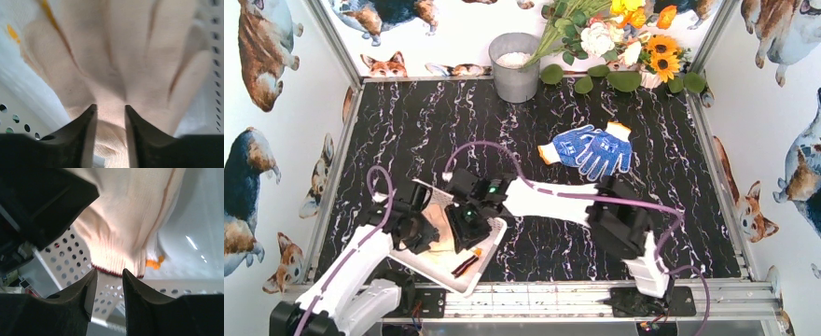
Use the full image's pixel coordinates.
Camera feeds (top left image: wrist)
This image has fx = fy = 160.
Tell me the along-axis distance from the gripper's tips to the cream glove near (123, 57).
Approx. 2.1 centimetres.
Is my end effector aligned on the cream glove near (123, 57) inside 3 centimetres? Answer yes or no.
No.
